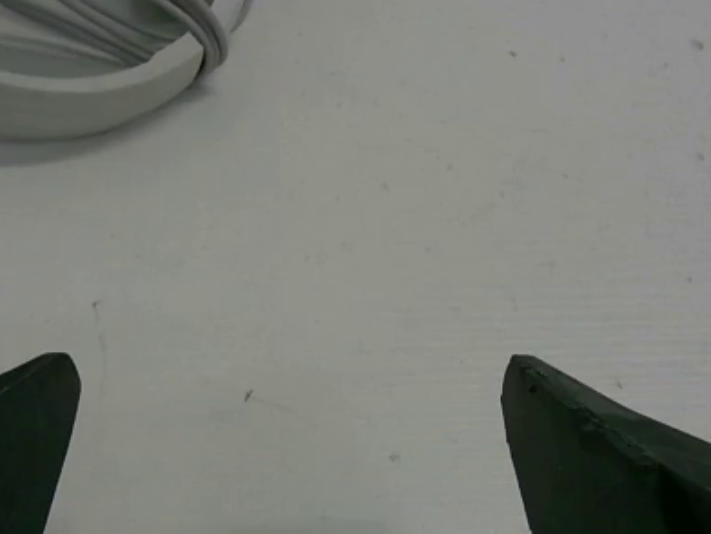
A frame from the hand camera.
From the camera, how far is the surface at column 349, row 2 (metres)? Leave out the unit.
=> 0.379
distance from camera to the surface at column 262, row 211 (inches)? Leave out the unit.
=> 11.5
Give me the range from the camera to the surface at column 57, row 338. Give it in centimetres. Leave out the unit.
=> 25.0
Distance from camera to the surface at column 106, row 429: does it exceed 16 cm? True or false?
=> True.
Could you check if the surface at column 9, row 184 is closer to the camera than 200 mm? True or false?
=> False.
